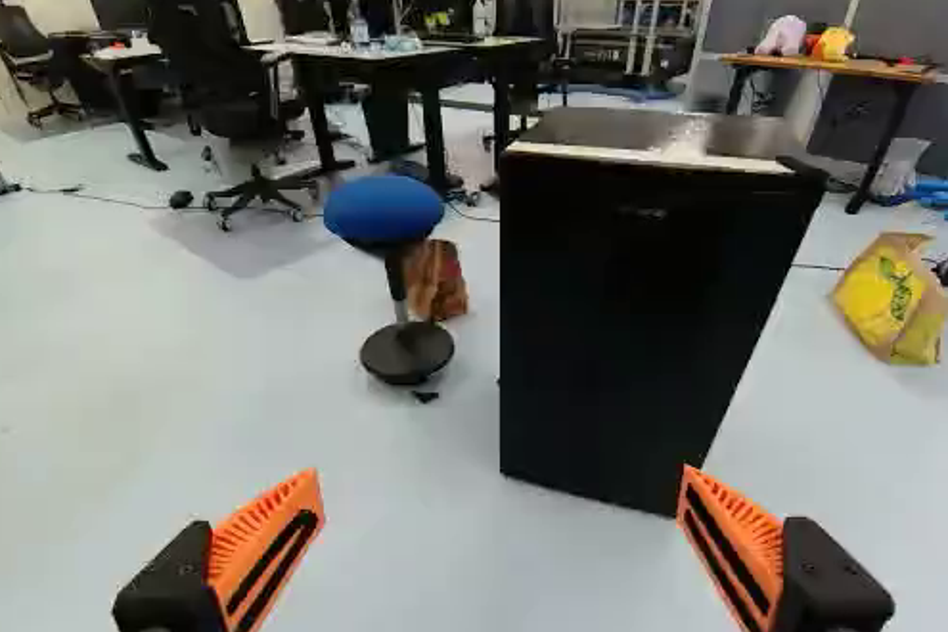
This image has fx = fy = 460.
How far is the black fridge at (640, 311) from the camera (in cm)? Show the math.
True size ~ 44.6 cm
Edge pixels: (499, 300), (765, 321)
Size in the image = sqrt((765 - 499)**2 + (321 - 300)**2) = 267 px
Depth = focal length * true size / size in the image = 460 * 44.6 / 267 = 76.8 cm
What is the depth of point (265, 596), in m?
0.140
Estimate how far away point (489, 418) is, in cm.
135.4
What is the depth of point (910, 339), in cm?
147.9
